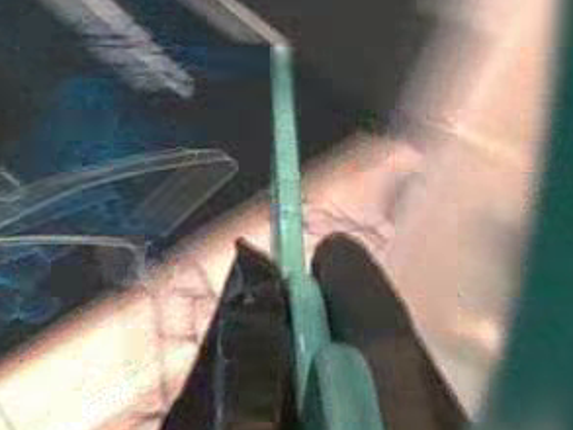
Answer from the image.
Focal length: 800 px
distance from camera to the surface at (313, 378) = 85 millimetres.
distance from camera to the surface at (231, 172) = 1105 millimetres.
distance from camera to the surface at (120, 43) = 1253 millimetres.
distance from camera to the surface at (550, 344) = 84 millimetres.
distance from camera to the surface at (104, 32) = 1271 millimetres.
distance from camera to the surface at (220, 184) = 1088 millimetres.
